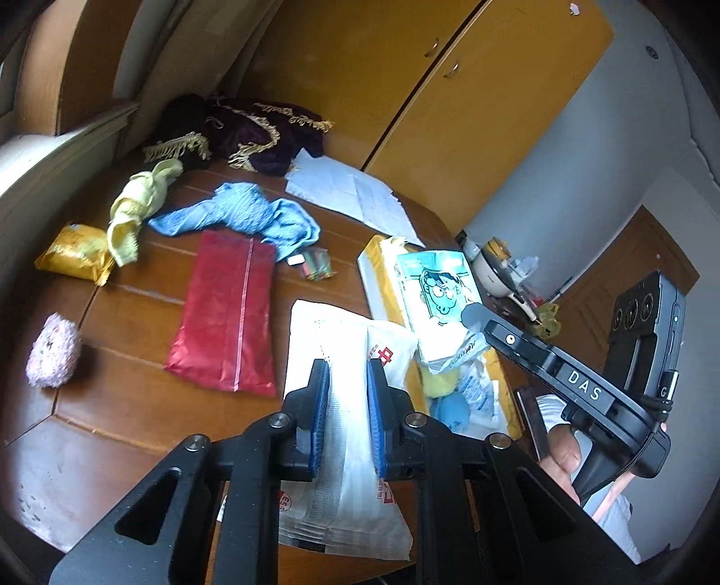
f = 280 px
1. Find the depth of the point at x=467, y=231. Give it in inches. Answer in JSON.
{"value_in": 61.8}
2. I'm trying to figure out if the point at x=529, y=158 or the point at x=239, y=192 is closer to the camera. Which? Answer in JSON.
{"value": "point at x=239, y=192"}
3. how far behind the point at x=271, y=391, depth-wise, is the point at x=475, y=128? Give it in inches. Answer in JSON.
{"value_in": 16.2}
